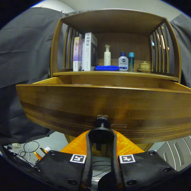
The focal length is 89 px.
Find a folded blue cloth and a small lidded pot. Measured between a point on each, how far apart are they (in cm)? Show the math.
Folded blue cloth: pixel (107, 67), depth ≈ 47.4 cm
Small lidded pot: pixel (144, 66), depth ≈ 49.0 cm
Offset across the image ≈ 24.1 cm
Depth offset = 49.0 - 47.4 = 1.6 cm
Distance = sqrt(offset across the image^2 + depth offset^2) = sqrt(24.1^2 + 1.6^2) = 24.2 cm
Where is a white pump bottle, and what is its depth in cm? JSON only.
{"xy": [107, 56], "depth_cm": 50.2}
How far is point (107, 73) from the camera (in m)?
0.307
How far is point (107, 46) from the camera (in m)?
0.486
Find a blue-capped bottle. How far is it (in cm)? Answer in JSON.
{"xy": [122, 62], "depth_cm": 49.7}
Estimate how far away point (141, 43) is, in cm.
51.9
